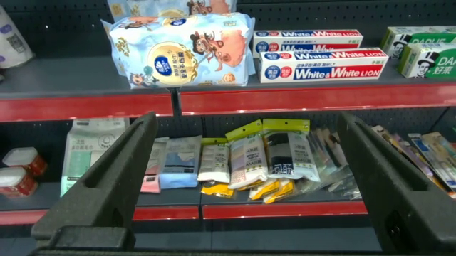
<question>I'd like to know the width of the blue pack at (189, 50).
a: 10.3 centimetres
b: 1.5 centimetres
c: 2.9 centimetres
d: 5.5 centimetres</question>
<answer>a</answer>
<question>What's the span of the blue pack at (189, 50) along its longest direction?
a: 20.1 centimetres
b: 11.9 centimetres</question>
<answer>a</answer>
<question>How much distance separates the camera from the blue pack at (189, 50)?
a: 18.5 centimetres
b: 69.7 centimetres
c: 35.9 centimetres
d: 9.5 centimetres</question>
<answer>c</answer>
